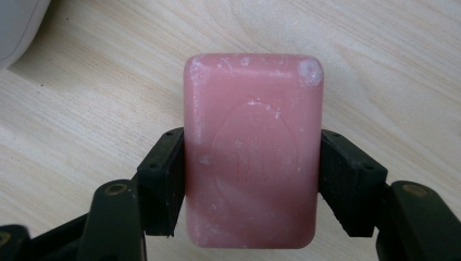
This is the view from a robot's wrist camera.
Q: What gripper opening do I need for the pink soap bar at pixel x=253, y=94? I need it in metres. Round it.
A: ~0.05 m.
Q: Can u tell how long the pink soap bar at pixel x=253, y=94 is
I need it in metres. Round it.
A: ~0.07 m.
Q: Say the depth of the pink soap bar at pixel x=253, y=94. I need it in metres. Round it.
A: ~0.08 m.
